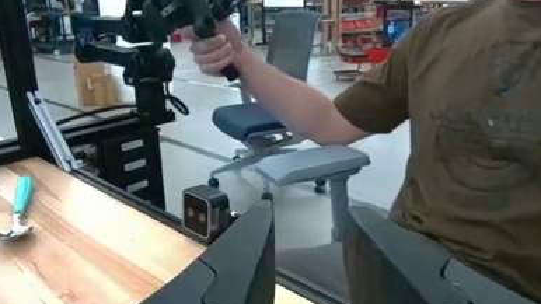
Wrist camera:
If you measured from the camera, would pixel <480, 39> or pixel <146, 80> be closer? Reply in plain English. -> Pixel <480, 39>, by the look of it.
How far away does the person at <516, 125> sit from the point where this was shot? Use cm. Reply in plain English. -> About 49.3 cm.
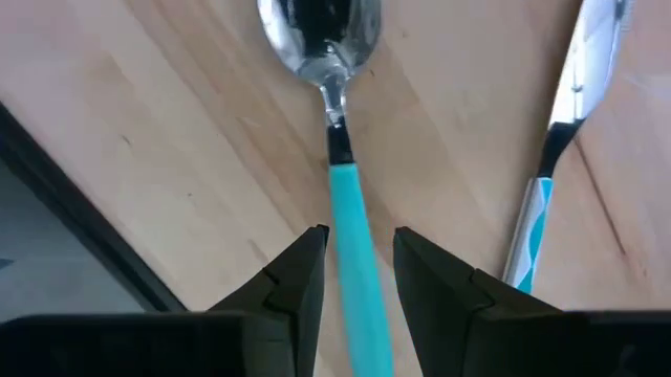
How far away does the knife at <555, 157> sit from the point where this was shot? Use cm. Reply in plain English. -> About 12.3 cm.
